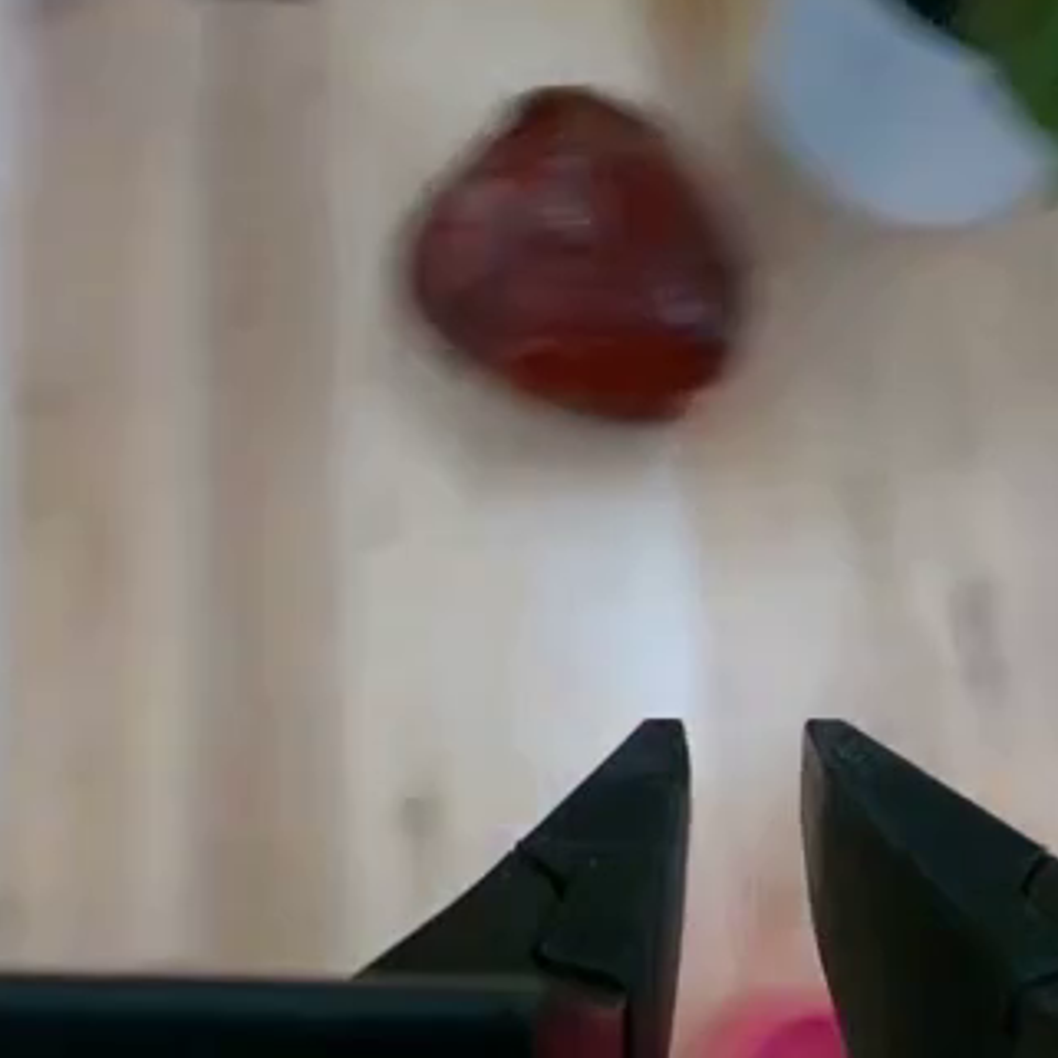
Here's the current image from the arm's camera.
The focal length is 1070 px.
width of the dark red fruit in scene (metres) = 0.076
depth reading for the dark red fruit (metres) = 0.243
